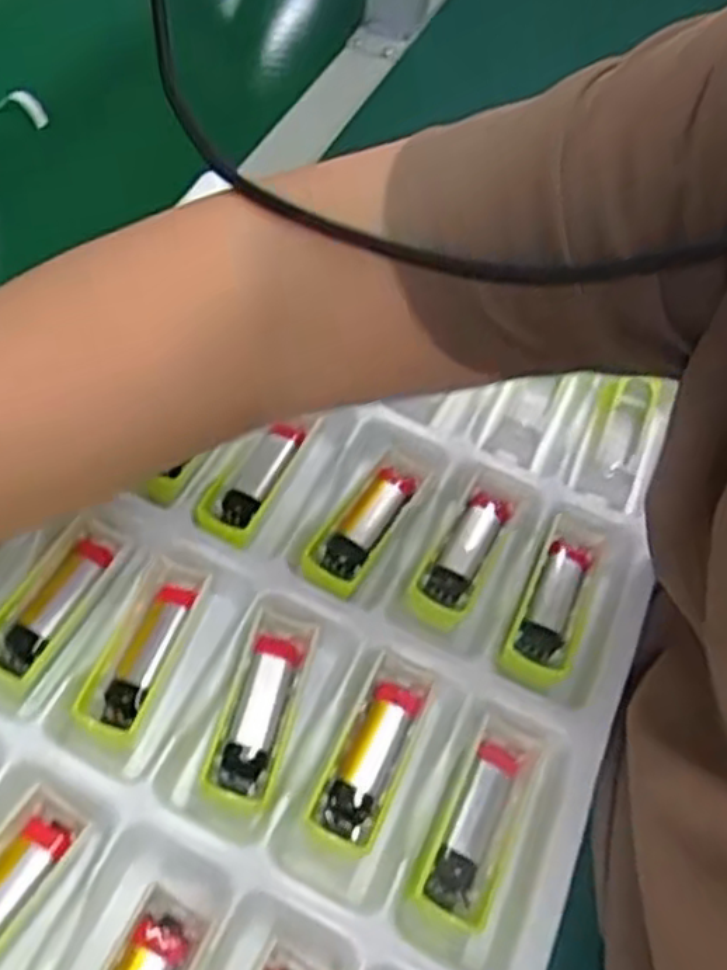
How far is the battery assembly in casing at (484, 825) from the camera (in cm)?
36.3
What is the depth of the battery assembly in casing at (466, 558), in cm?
43.2
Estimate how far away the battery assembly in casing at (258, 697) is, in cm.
38.0
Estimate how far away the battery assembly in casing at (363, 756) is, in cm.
37.7
